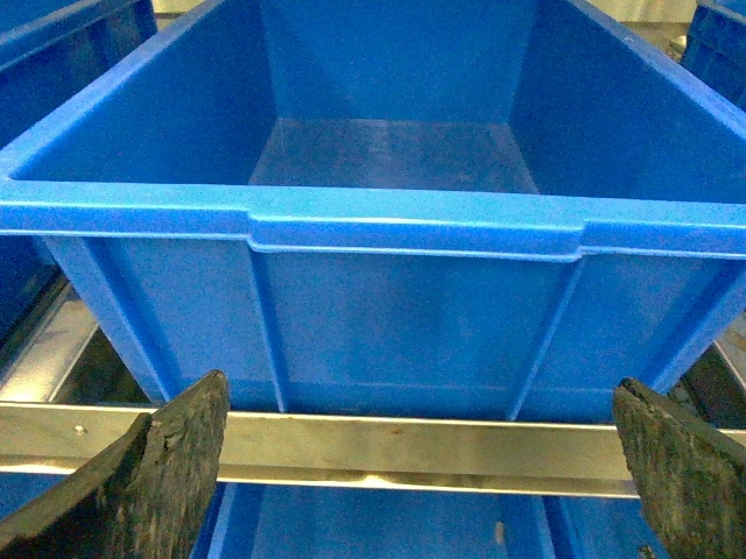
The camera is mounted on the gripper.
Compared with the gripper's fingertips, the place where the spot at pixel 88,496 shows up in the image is lower.
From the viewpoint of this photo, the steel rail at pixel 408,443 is 26.4cm away.
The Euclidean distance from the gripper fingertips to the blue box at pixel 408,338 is 11.6cm.
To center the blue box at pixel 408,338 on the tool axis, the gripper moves 0.9cm right and 6.0cm down.
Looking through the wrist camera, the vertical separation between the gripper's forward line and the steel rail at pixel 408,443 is 14.0cm down.
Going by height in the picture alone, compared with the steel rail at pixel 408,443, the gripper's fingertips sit higher.
